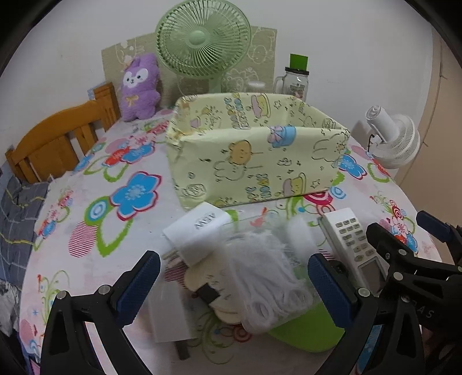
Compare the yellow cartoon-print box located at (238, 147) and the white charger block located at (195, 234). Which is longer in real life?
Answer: The yellow cartoon-print box.
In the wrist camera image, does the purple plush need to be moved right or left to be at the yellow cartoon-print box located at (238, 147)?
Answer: Right.
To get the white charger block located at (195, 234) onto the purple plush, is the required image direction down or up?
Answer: Up.
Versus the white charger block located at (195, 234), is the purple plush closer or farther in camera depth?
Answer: Farther.
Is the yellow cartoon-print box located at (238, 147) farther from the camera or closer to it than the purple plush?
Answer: Closer.
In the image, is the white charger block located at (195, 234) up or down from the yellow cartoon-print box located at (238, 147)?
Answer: Down.
